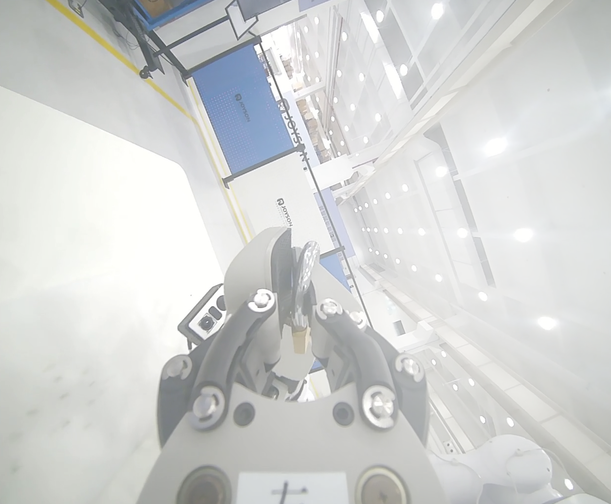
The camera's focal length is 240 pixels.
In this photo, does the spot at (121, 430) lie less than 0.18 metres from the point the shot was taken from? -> no
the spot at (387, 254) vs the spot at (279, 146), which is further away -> the spot at (387, 254)
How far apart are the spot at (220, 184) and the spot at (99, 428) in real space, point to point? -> 2.97 metres
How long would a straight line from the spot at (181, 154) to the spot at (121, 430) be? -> 2.38 metres
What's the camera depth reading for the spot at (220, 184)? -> 2.89 metres
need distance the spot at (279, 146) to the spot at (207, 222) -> 1.39 metres
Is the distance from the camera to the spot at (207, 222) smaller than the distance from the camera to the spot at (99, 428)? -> no
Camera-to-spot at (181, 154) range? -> 2.12 metres
